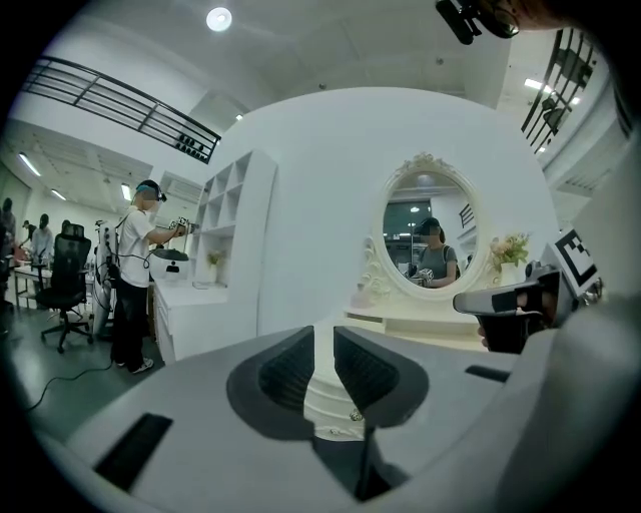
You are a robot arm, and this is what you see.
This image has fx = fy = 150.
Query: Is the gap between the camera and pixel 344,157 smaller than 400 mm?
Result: No.
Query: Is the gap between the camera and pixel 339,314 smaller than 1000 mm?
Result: Yes.
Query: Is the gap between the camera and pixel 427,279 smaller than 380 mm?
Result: No.
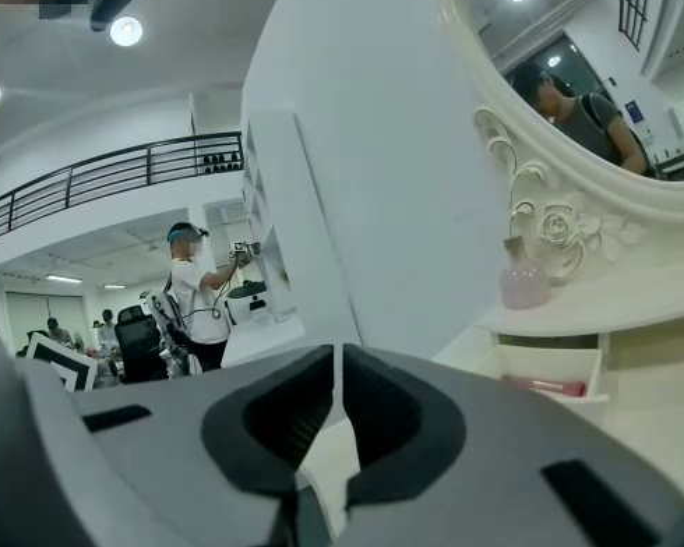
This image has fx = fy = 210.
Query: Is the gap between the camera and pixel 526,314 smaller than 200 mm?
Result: No.
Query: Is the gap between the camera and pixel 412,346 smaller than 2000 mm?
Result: Yes.
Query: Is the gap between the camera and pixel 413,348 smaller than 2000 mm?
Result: Yes.
